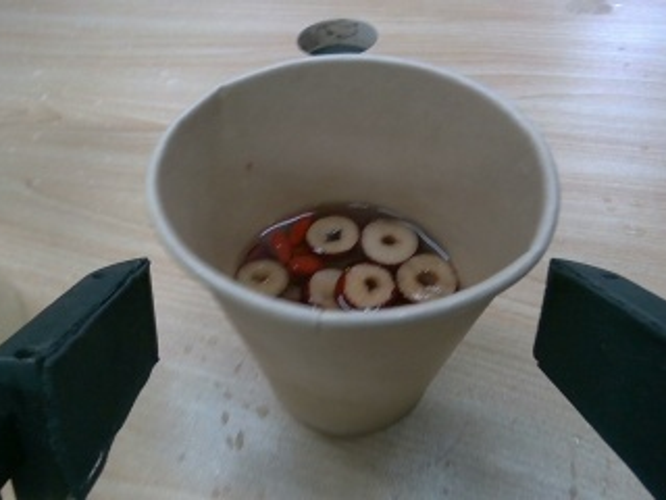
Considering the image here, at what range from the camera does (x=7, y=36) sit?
0.312 meters

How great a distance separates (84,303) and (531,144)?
0.298 feet

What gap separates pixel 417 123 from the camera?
111mm

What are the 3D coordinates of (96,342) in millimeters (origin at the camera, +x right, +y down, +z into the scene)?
(-37, 15, 69)

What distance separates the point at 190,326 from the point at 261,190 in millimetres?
61

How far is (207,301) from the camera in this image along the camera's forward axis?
6.41 inches

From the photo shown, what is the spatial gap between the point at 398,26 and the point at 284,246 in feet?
0.720

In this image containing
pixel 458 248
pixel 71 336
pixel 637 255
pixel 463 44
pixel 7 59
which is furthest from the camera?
pixel 7 59

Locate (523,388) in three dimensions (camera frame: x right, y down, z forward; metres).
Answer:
(0.057, 0.042, 0.140)

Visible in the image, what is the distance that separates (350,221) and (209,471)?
0.273 feet

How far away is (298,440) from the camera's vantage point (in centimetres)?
13.2

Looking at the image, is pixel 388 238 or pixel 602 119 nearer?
pixel 388 238

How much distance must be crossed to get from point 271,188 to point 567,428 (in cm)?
10.9

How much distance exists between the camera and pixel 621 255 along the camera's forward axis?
0.169 metres

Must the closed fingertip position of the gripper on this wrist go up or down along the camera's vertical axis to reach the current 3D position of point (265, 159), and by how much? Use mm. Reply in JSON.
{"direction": "up", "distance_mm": 34}

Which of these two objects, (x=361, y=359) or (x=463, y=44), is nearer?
(x=361, y=359)

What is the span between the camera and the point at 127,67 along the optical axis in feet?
0.897

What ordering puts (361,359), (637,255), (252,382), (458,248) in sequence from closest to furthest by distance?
(361,359) < (458,248) < (252,382) < (637,255)

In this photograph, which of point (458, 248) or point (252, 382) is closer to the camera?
point (458, 248)

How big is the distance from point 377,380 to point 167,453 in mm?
76

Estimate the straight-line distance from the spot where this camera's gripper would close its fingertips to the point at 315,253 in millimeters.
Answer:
15

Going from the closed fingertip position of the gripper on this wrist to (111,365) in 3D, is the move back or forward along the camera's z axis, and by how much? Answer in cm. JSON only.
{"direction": "back", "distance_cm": 3.9}

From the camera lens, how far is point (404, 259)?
0.400 ft

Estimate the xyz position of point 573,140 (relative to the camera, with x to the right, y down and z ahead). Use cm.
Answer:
(10.8, -4.9, 20.9)

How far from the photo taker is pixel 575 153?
0.672ft

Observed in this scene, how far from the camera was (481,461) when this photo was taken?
0.127 meters

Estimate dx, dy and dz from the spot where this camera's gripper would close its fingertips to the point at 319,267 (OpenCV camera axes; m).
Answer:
(-0.006, -0.004, 0.008)
